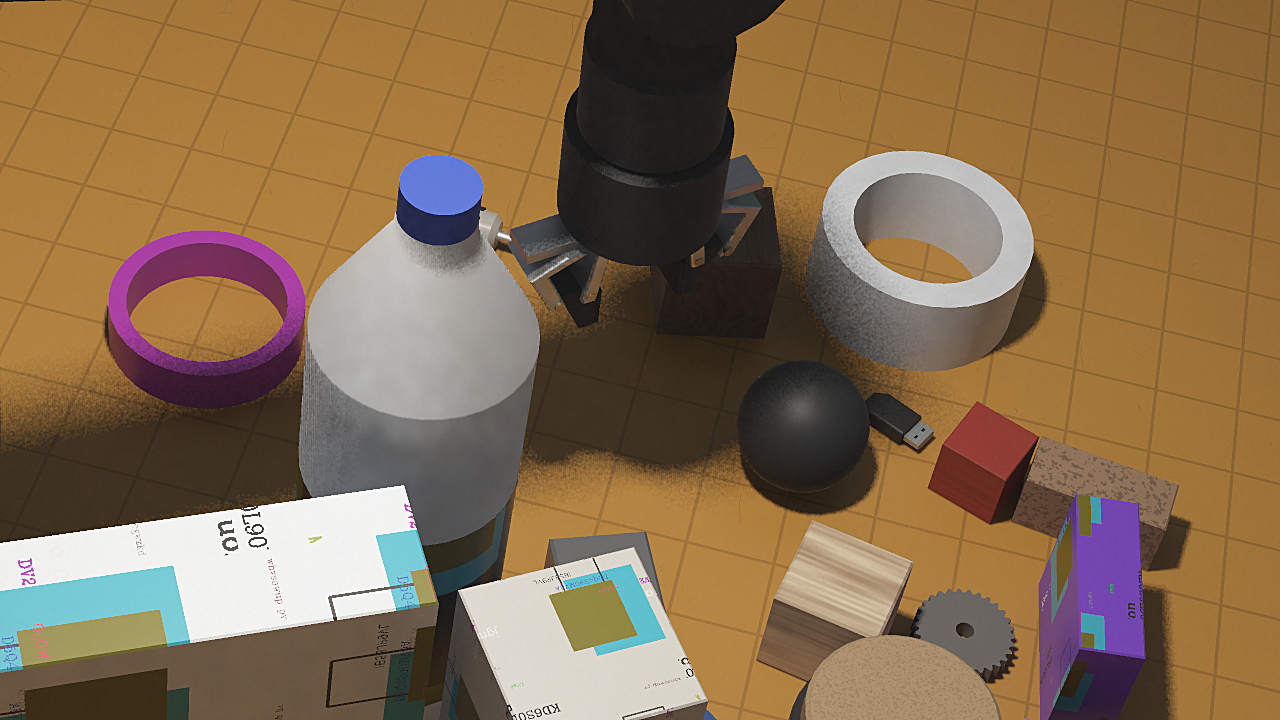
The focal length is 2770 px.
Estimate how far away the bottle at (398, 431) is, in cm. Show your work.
Actual span ≈ 8.5 cm
Edges: (301, 415), (521, 451)
Span in pixels = sqrt((521 - 301)^2 + (451 - 415)^2) = 223 px
Distance from the camera = focal length * actual span / span in pixels = 2770 * 8.5 / 223 = 105.6 cm
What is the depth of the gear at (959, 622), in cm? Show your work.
Actual span ≈ 4.7 cm
Edges: (923, 601), (1011, 654)
Span in pixels = sqrt((1011 - 923)^2 + (654 - 601)^2) = 103 px
Distance from the camera = focal length * actual span / span in pixels = 2770 * 4.7 / 103 = 126.4 cm
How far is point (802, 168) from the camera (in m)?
1.468
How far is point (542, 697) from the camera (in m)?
0.997
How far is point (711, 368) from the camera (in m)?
1.367
